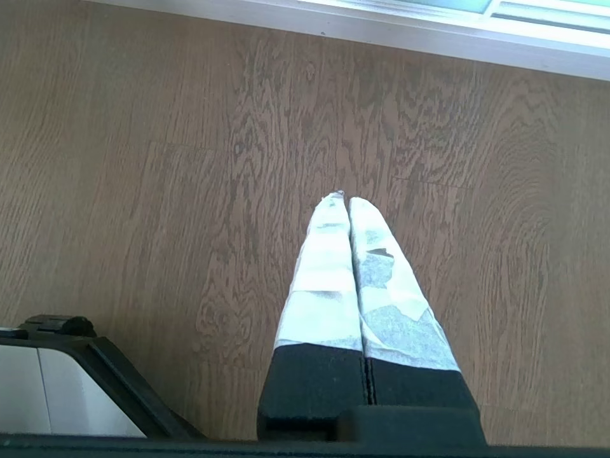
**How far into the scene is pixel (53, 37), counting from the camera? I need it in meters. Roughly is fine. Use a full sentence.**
Pixel (53, 37) sits 0.68 meters from the camera.

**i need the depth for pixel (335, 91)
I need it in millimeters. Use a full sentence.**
Looking through the camera, pixel (335, 91) is about 673 millimeters away.

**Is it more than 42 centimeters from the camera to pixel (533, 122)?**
yes

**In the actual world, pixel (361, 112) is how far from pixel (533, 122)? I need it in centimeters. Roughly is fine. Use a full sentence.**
The real-world distance between pixel (361, 112) and pixel (533, 122) is approximately 28 centimeters.

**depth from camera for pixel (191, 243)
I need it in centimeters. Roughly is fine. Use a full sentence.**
From the viewpoint of this photo, pixel (191, 243) is 64 centimeters away.

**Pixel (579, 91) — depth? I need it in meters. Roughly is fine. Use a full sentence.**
The camera sees pixel (579, 91) at a depth of 0.67 meters.

